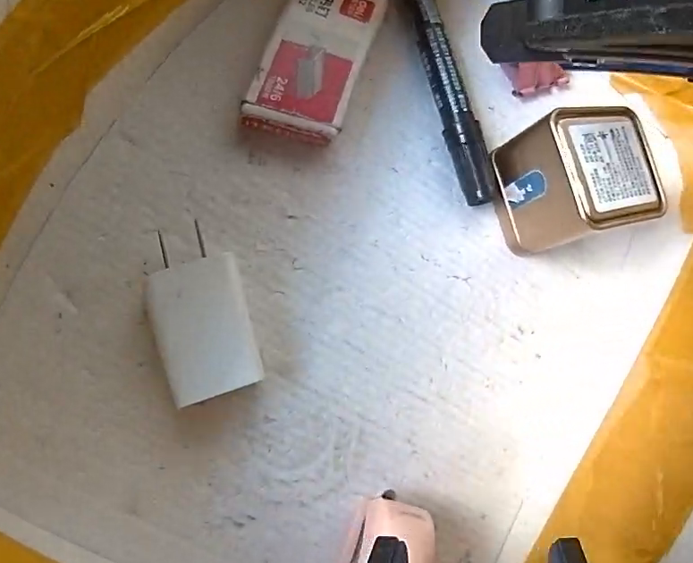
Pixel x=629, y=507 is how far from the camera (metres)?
Around 0.151 metres.
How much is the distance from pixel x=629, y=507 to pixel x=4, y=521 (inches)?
I get 8.4 inches.
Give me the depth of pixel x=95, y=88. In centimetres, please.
Pixel x=95, y=88 sits about 16.3 centimetres away.
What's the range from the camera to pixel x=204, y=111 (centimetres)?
Pixel x=204, y=111 sits about 19.4 centimetres away.
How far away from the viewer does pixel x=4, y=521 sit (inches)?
About 5.9 inches from the camera.
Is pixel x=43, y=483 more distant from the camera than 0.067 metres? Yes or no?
yes
